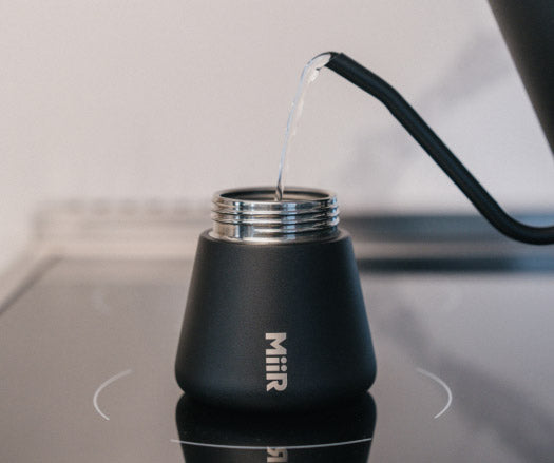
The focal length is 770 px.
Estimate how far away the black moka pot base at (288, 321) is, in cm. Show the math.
Edge pixels: (174, 361), (376, 361)
True size ≈ 12.9 cm
Size in the image = 376 - 174 = 202 px
Depth = focal length · true size / size in the image = 770 · 12.9 / 202 = 49.2 cm
